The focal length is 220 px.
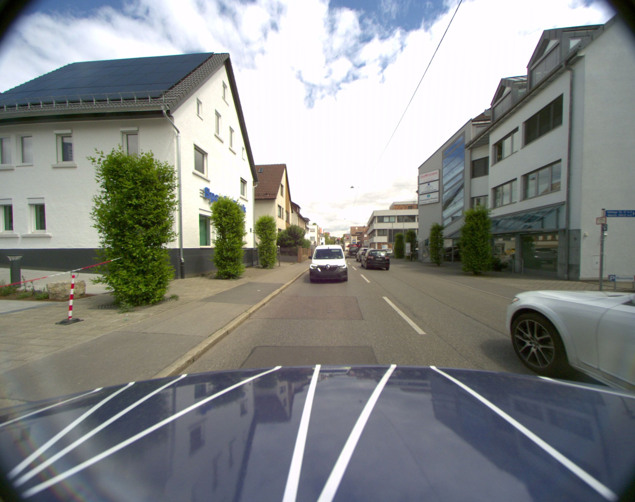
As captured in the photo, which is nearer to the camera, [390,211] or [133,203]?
[133,203]

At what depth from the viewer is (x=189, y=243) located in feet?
34.1

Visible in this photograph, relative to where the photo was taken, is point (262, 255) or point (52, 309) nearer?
point (52, 309)

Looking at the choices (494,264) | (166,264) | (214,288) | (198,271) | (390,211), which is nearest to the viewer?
(166,264)

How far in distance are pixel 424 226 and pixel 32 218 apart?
2714cm

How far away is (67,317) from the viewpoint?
16.0 ft

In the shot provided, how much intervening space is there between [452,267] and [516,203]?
6.12 meters

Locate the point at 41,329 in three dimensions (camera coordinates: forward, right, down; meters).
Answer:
(4.15, -5.17, 1.42)

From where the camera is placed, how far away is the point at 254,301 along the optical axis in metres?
6.72

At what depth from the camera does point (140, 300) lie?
523 cm

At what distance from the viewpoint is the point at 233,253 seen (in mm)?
9957

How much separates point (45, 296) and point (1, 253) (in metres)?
7.52

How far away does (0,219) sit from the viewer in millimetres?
10208

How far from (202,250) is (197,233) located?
92cm

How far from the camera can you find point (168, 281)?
5.85m

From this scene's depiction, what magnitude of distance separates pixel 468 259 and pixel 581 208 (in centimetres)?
495

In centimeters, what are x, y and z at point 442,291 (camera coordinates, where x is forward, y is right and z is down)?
(891, 493, 152)

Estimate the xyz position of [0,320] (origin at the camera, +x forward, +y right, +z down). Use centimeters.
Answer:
(464, -662, 139)

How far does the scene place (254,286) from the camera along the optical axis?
9207mm

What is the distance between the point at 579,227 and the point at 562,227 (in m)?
0.80

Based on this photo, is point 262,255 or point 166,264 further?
point 262,255

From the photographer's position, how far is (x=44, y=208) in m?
9.82

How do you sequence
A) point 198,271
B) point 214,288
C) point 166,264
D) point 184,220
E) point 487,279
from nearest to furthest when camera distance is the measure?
point 166,264 → point 214,288 → point 184,220 → point 198,271 → point 487,279
